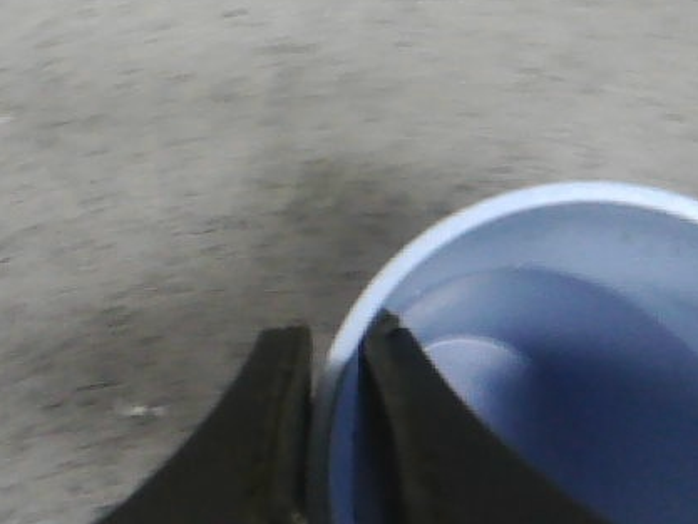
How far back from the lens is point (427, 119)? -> roughly 24.9 cm
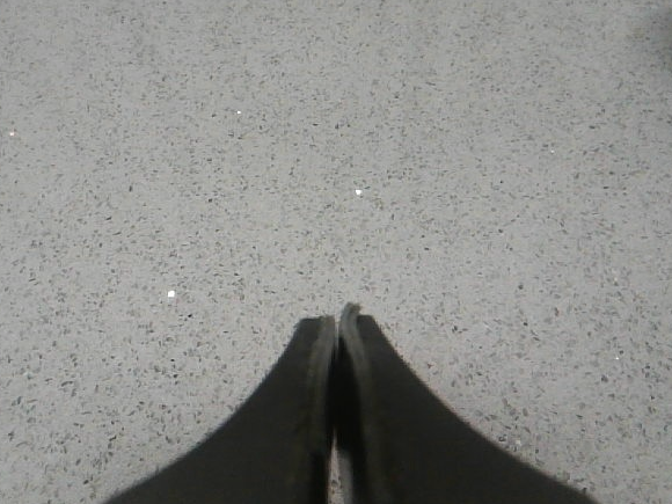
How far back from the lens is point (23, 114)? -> roughly 36.3 cm
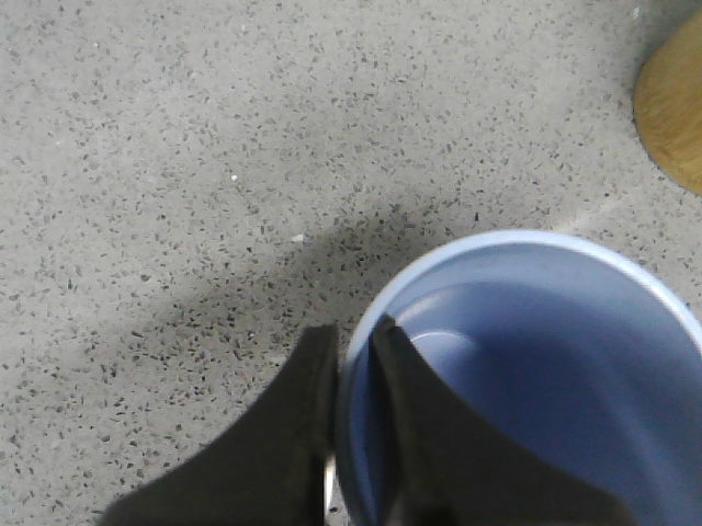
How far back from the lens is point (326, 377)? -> roughly 10.0 cm
